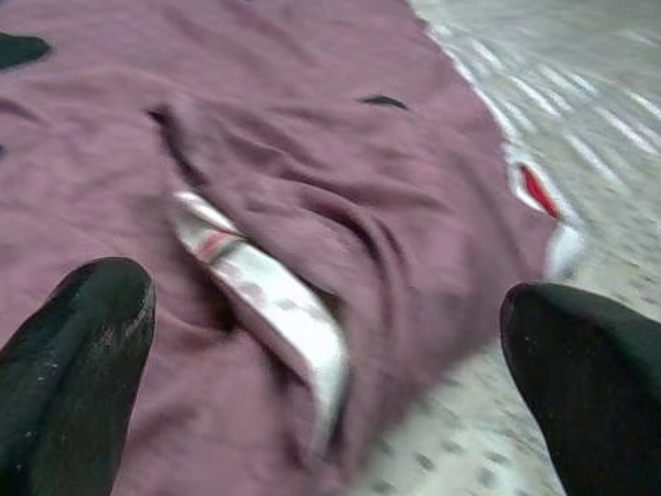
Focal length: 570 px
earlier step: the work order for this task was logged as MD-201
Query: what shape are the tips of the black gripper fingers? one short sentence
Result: the tips are rounded.
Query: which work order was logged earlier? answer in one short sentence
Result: the work order logged earlier was MD-201.
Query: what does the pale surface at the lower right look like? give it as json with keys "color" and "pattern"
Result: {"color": "off-white", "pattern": "dark spots"}
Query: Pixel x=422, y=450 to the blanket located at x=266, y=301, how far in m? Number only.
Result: 0.103
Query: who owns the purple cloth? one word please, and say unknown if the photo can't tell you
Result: unknown
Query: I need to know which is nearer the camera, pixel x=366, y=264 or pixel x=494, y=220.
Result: pixel x=366, y=264
